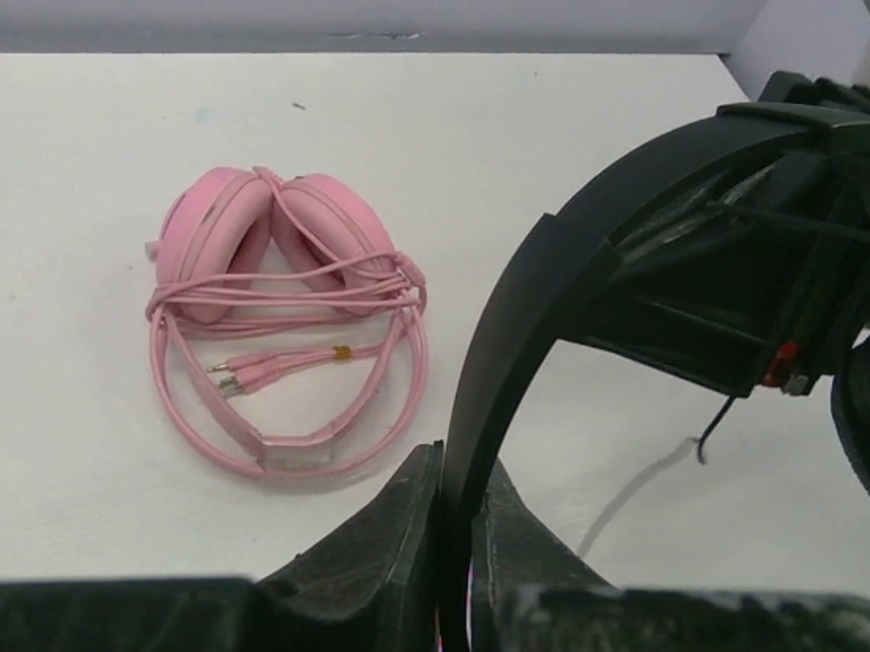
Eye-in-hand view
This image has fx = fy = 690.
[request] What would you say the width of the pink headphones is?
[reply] 17.8cm
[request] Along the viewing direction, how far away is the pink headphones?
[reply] 42.7cm
